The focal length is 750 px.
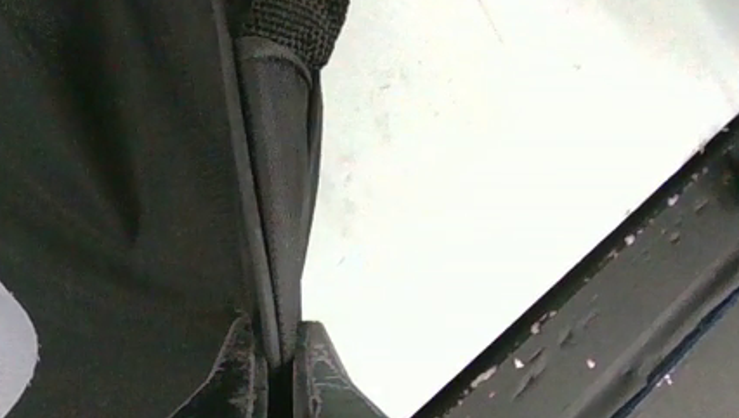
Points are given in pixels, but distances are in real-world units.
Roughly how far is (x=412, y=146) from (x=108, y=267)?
0.491 ft

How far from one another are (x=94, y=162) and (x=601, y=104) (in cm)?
25.0

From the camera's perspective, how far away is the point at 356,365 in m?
0.295

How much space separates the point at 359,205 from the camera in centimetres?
30.3

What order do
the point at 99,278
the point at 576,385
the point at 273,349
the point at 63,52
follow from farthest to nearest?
1. the point at 576,385
2. the point at 99,278
3. the point at 63,52
4. the point at 273,349

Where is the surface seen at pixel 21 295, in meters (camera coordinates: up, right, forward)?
(-0.026, -0.103, 0.210)

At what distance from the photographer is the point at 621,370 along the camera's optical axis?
34.7cm

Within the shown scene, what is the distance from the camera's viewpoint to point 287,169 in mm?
129

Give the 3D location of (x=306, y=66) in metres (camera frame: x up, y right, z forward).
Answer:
(0.026, -0.012, 0.136)

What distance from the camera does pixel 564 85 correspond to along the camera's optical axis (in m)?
0.354

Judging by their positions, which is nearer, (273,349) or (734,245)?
(273,349)

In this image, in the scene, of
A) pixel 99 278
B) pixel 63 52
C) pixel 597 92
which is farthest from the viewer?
pixel 597 92

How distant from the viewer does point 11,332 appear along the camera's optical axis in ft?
0.689

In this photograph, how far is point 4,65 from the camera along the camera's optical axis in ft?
0.624

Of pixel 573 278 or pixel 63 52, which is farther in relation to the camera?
pixel 573 278

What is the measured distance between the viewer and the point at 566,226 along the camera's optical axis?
13.62 inches

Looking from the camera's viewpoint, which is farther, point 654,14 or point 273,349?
point 654,14

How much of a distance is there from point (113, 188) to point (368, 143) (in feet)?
0.440

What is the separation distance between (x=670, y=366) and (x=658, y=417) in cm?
2.4

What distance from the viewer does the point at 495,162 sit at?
1.092 ft

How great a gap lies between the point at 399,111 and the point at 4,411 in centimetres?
18.9

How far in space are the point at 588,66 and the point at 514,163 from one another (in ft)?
0.211

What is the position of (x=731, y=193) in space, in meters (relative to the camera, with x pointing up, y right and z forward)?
(0.007, 0.178, 0.387)
